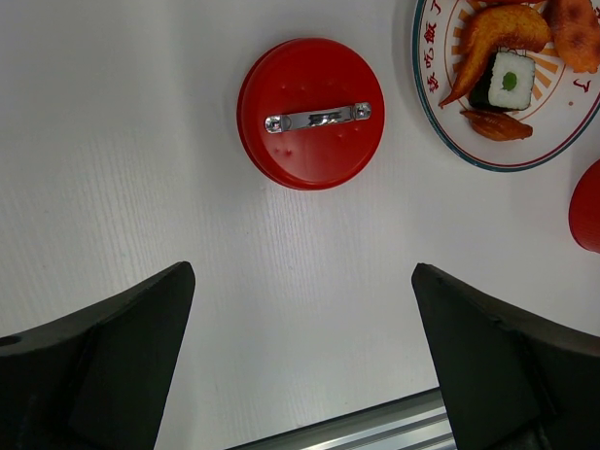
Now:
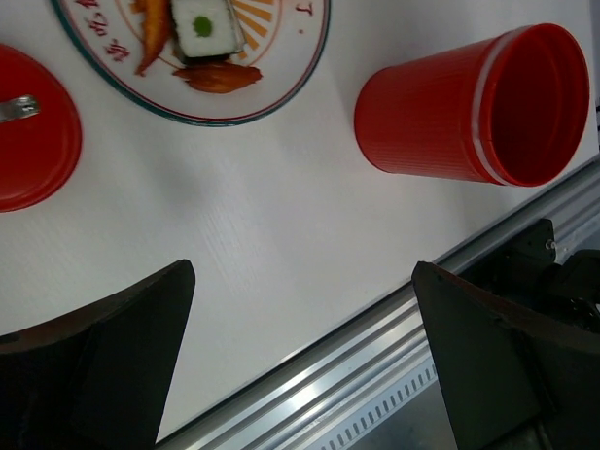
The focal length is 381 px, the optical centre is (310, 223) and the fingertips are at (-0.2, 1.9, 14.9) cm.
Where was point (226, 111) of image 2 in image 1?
[491, 156]
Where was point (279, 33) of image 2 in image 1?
[549, 100]
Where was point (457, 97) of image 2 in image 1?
out of view
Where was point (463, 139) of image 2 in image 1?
out of view
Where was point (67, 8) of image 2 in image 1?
[420, 39]
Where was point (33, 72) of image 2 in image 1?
[375, 85]
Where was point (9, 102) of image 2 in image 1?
[354, 105]
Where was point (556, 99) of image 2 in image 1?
out of view
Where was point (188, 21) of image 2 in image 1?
[501, 74]
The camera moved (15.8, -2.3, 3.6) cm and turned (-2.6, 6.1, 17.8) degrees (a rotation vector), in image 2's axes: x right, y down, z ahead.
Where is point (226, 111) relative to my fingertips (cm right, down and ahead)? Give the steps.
Same point in image 1: (491, 156)
Lens distortion: small
Corrected for the turn = (491, 156) rotated by (2.6, -6.1, -17.8) degrees = (416, 97)
Parallax in x = 416 − 226 = 190 px
Pixels from centre = 416 − 310 = 106 px
Depth = (focal length × move right − pixels from centre × move ahead) / parallax = (381 × 15.8 − 106 × 3.6) / 190 = (6019.8 − 381.6) / 190 = 5638.2 / 190 = 29.7 cm
Right of the camera = (x − centre x) × depth / focal length = (226 − 310) × 29.7 / 381 = -6.5 cm
Down from the camera = (y − centre y) × depth / focal length = (111 − 223) × 29.7 / 381 = -8.7 cm
Offset = (right, down, depth) − fingertips = (-6.5, -8.7, 29.7) − (-0.2, 1.9, 14.9) = (-6.3, -10.6, 14.8) cm
Between the fingers? no
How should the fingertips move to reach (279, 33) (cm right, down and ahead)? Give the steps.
Same point in image 1: (549, 100)
Lens distortion: small
Corrected for the turn = (549, 100) rotated by (2.6, -6.1, -17.8) degrees = (452, 29)
Parallax in x = 452 − 279 = 173 px
Pixels from centre = 452 − 310 = 142 px
Depth = (focal length × move right − pixels from centre × move ahead) / parallax = (381 × 15.8 − 142 × 3.6) / 173 = (6019.8 − 511.2) / 173 = 5508.6 / 173 = 31.8 cm
Right of the camera = (x − centre x) × depth / focal length = (279 − 310) × 31.8 / 381 = -2.6 cm
Down from the camera = (y − centre y) × depth / focal length = (33 − 223) × 31.8 / 381 = -15.9 cm
Offset = (right, down, depth) − fingertips = (-2.6, -15.9, 31.8) − (-0.2, 1.9, 14.9) = (-2.4, -17.8, 16.9) cm
Between the fingers? no
